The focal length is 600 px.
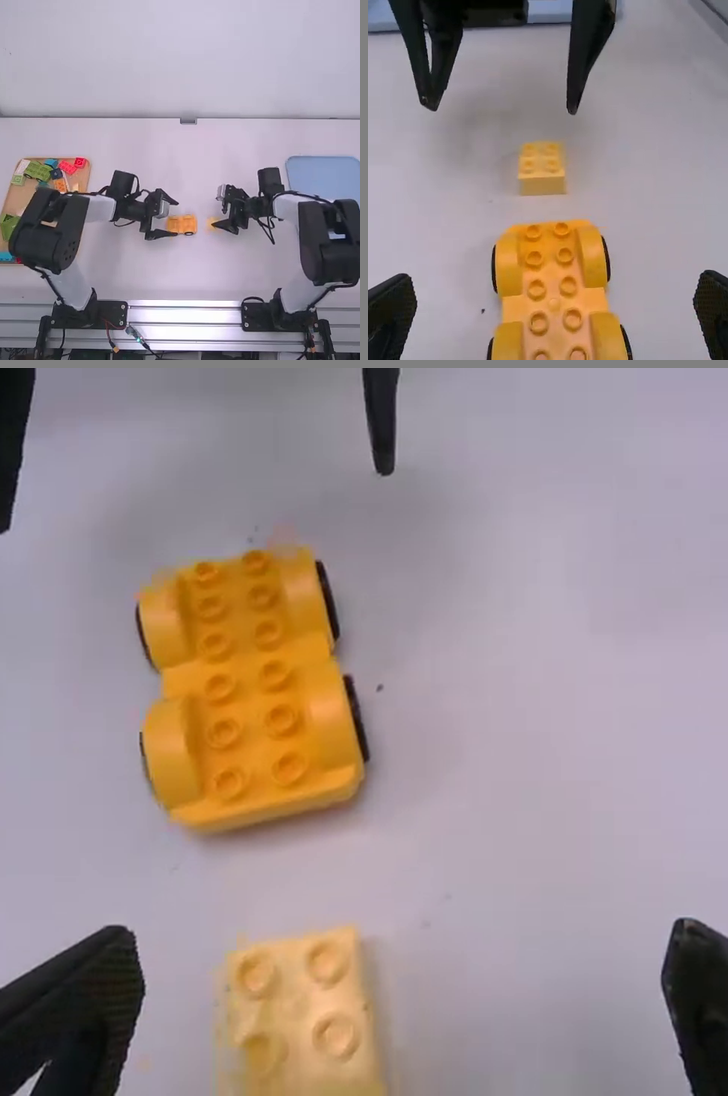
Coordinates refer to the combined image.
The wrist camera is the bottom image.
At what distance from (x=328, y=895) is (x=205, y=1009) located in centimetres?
4.2

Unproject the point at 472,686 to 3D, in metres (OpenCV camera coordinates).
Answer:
(0.036, -0.015, 0.196)

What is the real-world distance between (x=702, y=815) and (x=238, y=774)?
0.132 meters

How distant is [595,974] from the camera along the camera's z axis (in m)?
0.148

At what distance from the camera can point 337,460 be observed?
10.25 inches

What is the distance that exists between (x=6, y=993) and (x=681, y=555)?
23.7 centimetres

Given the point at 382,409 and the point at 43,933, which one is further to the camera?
the point at 43,933

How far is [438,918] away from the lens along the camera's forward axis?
160mm

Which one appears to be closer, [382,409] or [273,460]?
[382,409]

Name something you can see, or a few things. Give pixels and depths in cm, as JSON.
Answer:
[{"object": "yellow block", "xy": [305, 1022], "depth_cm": 13.4}]

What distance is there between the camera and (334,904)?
0.541ft

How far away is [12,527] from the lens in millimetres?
258

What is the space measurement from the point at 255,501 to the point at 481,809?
16.3 cm

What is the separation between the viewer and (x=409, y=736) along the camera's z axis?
0.189 metres

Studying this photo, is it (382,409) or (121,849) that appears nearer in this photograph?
(382,409)

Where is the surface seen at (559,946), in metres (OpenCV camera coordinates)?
(0.051, 0.056, 0.153)

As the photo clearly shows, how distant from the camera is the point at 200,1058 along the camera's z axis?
0.149m

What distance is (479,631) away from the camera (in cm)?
20.7
